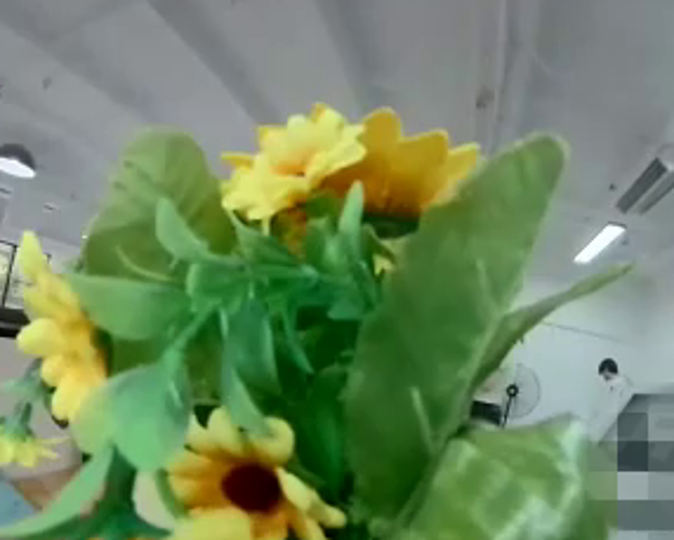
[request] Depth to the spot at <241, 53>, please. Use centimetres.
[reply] 321.6 cm
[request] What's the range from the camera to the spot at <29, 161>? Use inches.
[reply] 110.2 in
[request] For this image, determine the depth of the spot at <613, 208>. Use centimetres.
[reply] 375.7 cm
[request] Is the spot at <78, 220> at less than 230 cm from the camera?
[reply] No
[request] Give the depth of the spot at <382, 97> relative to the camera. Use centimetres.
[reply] 357.6 cm
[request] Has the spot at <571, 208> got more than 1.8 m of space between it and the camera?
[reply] Yes
